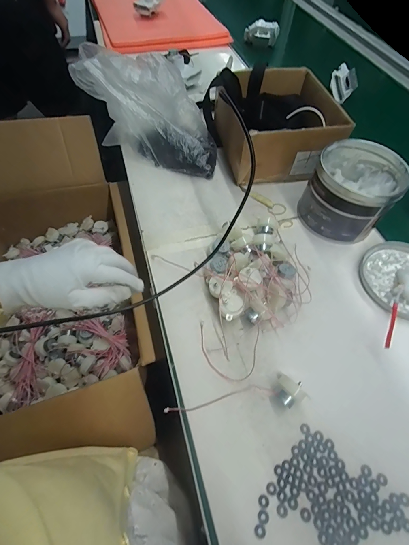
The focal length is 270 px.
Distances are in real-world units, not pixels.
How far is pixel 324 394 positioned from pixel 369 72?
1216 millimetres

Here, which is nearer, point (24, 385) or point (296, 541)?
point (296, 541)

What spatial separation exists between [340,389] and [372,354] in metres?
0.068

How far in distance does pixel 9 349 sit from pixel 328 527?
549mm

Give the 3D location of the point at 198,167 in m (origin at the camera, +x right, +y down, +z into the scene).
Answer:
(-0.011, -0.192, 0.499)

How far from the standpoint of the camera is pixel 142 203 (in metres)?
0.472

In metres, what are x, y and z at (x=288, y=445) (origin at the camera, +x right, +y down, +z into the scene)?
(0.091, 0.188, 0.296)

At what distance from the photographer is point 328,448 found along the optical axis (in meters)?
0.295

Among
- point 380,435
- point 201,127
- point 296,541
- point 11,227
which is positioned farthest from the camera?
point 11,227

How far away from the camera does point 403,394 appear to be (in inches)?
13.09

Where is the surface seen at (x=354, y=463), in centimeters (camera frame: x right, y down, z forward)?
(16.0, 20.3, 29.0)

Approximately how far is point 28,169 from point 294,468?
0.685 meters

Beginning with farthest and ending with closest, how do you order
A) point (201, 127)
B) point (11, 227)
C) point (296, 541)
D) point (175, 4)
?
point (175, 4) → point (11, 227) → point (201, 127) → point (296, 541)

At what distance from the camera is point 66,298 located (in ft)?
1.016

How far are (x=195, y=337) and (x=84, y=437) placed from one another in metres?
0.202

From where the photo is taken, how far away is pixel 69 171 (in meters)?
0.599

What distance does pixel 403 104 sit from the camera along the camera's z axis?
92.4 cm

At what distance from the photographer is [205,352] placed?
343 millimetres

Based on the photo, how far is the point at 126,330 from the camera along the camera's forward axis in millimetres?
517

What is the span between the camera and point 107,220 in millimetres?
678

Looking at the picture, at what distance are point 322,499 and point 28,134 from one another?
0.739 metres

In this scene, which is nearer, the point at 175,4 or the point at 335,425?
the point at 335,425

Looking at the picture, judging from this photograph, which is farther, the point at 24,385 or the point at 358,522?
the point at 24,385
